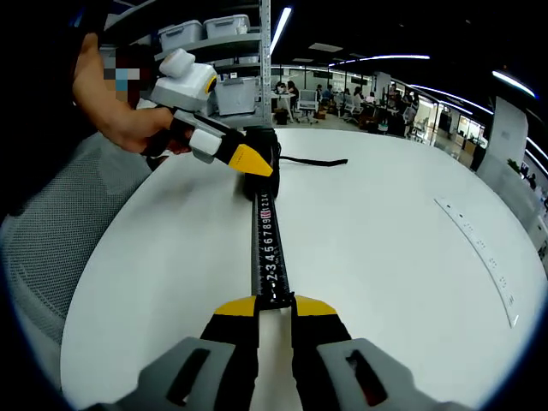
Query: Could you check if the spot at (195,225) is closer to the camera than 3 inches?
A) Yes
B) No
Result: B)
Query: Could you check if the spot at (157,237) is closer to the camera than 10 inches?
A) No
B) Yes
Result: B)
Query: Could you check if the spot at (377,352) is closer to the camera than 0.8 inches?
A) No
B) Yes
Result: A)
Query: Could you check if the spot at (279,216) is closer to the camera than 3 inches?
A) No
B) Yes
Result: A)
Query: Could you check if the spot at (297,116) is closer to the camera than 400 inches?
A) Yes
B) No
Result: A)
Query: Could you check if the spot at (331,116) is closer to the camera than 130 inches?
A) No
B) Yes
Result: A)
